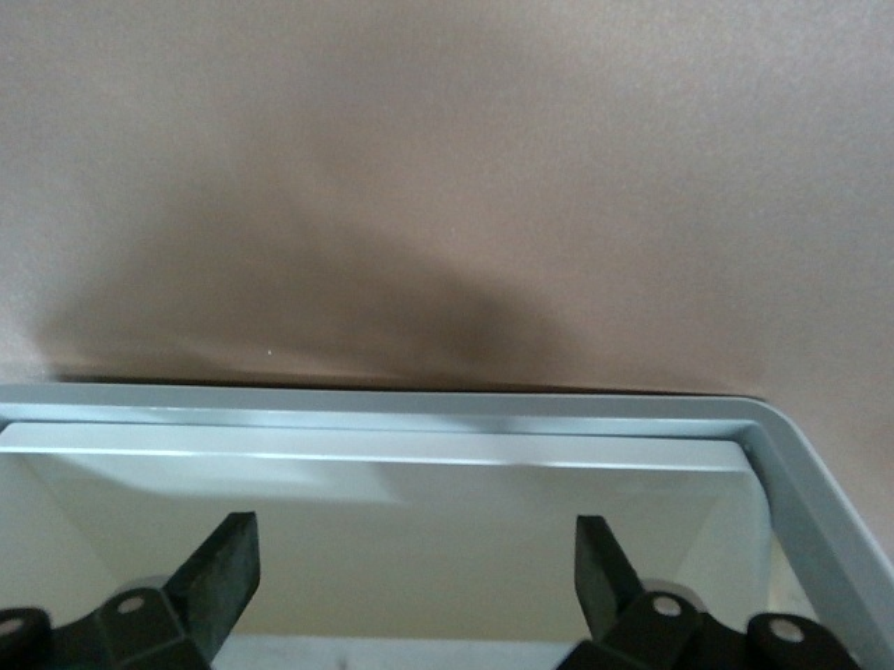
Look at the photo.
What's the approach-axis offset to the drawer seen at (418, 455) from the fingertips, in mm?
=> 9
